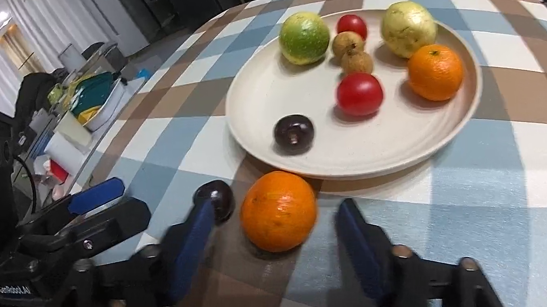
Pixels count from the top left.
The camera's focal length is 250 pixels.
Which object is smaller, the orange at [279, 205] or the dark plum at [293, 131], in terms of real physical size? The dark plum
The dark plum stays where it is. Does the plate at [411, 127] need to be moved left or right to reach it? Left
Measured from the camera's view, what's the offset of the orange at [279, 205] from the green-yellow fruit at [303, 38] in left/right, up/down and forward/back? Left by 2.3 cm, down by 11.7 cm, back by 8.8 cm
